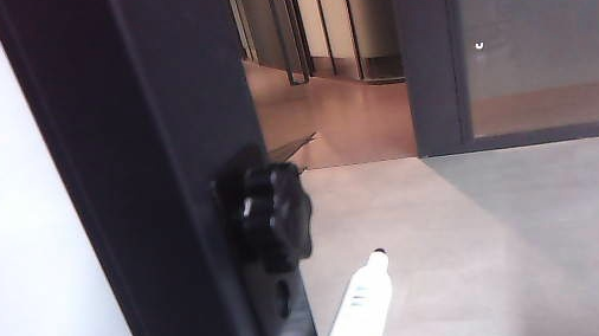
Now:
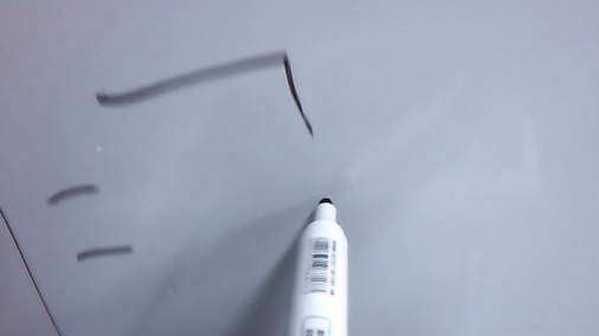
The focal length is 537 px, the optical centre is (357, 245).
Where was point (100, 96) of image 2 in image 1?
out of view
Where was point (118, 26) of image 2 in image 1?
out of view
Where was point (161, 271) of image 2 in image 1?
out of view
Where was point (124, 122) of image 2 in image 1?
out of view
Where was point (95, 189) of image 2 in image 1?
out of view
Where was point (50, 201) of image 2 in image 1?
out of view
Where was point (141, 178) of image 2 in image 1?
out of view
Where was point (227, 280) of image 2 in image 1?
out of view
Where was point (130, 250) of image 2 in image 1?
out of view
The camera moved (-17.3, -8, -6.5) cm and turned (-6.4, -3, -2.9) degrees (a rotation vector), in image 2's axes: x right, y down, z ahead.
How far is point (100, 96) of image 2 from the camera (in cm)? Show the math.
Match in image 1: out of view, so can't triangulate
Depth by eye ≈ 18.5 cm
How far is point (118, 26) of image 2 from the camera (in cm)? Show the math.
Match in image 1: out of view, so can't triangulate
Depth by eye ≈ 17.0 cm
